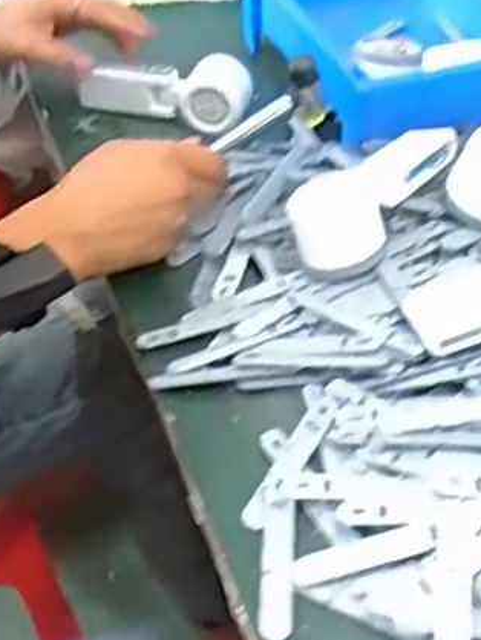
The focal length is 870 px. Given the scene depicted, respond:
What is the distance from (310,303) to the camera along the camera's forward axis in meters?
0.578

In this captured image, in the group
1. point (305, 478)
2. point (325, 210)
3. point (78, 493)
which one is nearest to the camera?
point (305, 478)

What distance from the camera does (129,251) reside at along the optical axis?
602 millimetres

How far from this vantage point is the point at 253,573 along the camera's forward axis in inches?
17.25

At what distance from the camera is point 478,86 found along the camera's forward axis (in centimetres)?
73.5

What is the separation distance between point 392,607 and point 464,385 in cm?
15.6

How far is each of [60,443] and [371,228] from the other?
346 mm

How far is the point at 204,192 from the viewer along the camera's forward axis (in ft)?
2.099

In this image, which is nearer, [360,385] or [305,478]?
[305,478]

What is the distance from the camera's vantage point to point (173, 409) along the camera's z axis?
53.0 centimetres

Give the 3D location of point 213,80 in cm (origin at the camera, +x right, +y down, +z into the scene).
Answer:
(-2.5, -22.0, 79.6)

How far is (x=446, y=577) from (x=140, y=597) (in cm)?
61.0

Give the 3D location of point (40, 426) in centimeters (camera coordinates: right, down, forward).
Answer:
(-16.6, 8.9, 72.8)

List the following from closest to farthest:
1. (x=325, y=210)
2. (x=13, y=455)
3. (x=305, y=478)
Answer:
(x=305, y=478) → (x=325, y=210) → (x=13, y=455)

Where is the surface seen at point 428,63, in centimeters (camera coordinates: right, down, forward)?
(15.8, -21.6, 72.5)

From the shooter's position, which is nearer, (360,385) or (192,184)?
(360,385)

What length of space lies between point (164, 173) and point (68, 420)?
25.1cm

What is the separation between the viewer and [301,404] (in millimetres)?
522

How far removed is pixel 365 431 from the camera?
1.641 ft

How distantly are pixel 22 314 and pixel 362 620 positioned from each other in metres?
0.268

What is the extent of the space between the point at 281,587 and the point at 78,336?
1.231ft

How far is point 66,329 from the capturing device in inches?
29.40

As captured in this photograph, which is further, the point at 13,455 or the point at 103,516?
the point at 103,516
